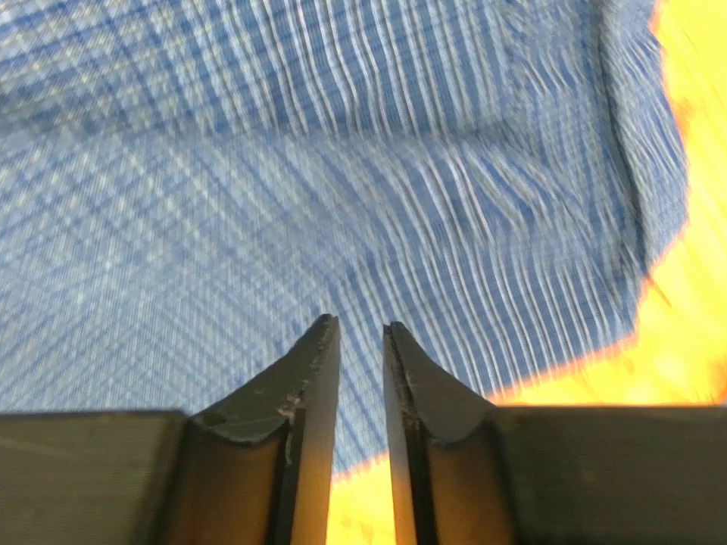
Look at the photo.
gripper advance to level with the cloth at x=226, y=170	51 mm
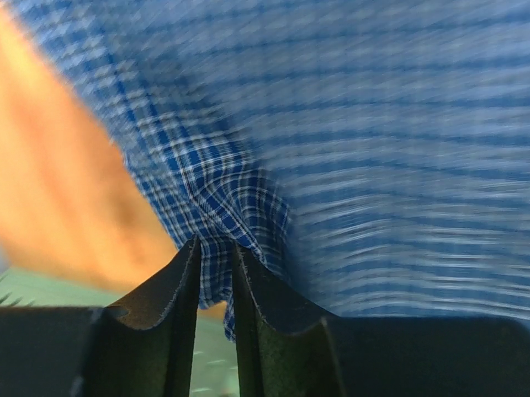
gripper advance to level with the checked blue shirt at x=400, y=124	7 mm
